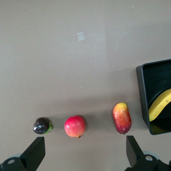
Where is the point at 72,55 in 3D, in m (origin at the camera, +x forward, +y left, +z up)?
(0.526, 0.047, 0.112)

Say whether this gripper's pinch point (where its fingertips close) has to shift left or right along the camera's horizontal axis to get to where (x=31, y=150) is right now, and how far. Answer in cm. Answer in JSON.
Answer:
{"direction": "left", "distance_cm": 4.8}

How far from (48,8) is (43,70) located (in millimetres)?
226

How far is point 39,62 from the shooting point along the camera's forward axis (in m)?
0.540

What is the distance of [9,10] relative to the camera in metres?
0.523

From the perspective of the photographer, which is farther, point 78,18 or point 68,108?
point 68,108

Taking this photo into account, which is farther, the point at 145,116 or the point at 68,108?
the point at 68,108

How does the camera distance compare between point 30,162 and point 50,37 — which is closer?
point 30,162

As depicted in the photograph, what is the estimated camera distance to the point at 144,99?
0.459 meters

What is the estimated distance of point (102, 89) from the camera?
1.757ft

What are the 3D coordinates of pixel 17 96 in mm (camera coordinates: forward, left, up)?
(568, 271, -44)

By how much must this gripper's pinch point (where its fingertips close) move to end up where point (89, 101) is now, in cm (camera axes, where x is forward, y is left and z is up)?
(38.3, -1.6, 0.0)

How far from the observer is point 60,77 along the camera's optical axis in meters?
0.542

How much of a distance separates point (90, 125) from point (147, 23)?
0.445 meters

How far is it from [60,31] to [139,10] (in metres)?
0.297

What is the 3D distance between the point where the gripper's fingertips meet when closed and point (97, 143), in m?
0.447

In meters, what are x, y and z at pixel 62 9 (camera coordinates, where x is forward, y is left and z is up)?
(0.505, 0.081, 0.276)

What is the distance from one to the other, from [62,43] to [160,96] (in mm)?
419

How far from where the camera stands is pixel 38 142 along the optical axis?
136 mm

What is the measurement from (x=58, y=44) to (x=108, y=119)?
1.144ft

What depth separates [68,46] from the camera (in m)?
0.522

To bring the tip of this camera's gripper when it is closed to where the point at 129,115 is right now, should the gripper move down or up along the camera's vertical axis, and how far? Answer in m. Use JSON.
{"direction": "down", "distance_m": 0.050}

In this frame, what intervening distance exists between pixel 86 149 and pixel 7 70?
44.9cm

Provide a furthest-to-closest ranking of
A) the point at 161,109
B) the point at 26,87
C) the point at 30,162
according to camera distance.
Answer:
the point at 26,87, the point at 161,109, the point at 30,162

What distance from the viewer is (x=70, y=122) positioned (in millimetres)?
509

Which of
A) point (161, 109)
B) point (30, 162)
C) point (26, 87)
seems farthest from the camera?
point (26, 87)

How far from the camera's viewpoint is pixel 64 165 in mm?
598
